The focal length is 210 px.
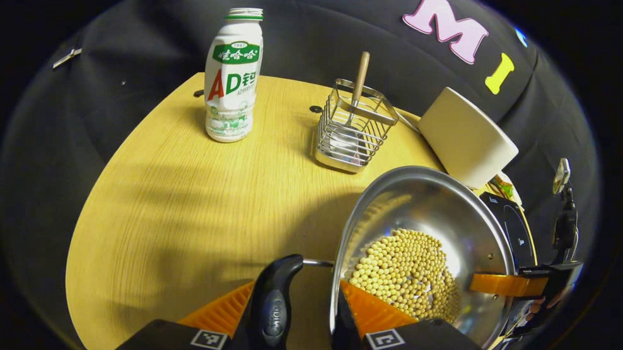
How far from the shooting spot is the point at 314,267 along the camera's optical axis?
162mm

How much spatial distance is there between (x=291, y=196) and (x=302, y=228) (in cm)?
4.2

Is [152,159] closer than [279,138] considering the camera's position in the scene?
Yes

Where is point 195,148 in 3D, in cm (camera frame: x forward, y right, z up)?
(21.6, -14.0, 4.0)

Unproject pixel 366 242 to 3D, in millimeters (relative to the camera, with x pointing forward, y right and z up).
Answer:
(186, 56, -75)

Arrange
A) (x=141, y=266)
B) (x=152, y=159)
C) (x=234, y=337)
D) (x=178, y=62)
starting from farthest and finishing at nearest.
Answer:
(x=178, y=62)
(x=152, y=159)
(x=141, y=266)
(x=234, y=337)

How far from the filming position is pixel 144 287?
0.314ft

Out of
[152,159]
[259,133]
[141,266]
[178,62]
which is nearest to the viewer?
[141,266]

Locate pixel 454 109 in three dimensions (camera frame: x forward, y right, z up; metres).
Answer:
(0.344, 0.318, 0.176)

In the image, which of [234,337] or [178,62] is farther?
[178,62]

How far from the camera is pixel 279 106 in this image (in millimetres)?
339

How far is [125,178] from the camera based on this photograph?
0.153 metres

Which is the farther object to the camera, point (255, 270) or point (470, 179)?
point (470, 179)

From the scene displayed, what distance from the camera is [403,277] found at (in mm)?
169

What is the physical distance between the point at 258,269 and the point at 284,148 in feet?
0.560

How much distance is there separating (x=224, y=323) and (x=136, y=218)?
14.7 cm

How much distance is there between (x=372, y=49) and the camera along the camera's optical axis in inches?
16.17

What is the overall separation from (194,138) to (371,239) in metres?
0.251

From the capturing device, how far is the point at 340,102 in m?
0.199

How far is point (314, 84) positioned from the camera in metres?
0.473

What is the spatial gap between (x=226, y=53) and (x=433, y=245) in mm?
336

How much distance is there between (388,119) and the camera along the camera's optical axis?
0.192 meters

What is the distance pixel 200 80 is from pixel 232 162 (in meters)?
0.304
